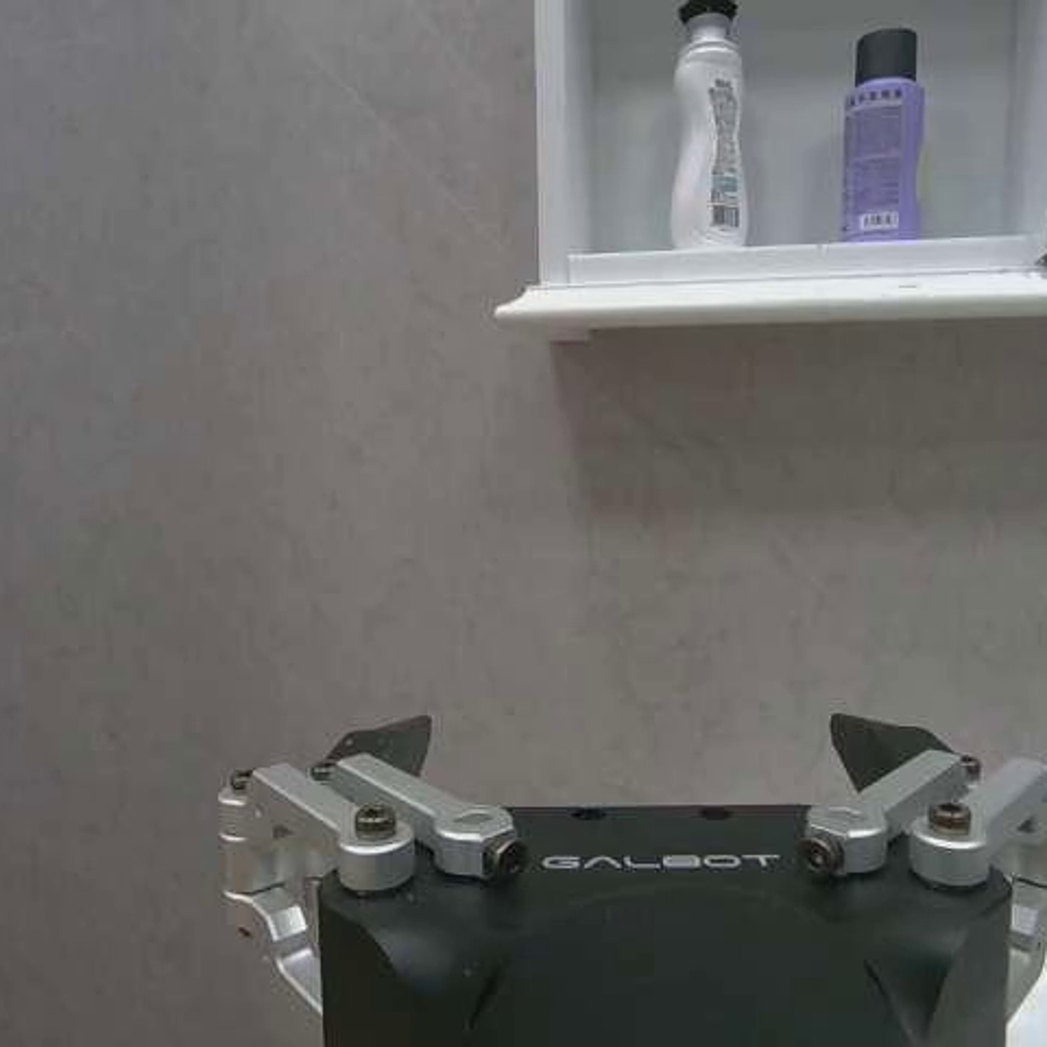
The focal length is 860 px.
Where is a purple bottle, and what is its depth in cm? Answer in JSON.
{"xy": [884, 136], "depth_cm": 47.1}
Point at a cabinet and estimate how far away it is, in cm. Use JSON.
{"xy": [803, 295], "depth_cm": 44.8}
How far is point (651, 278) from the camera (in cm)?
48.1
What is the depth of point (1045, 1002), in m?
0.537
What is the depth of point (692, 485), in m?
0.592
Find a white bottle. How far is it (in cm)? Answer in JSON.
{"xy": [709, 131], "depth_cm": 48.8}
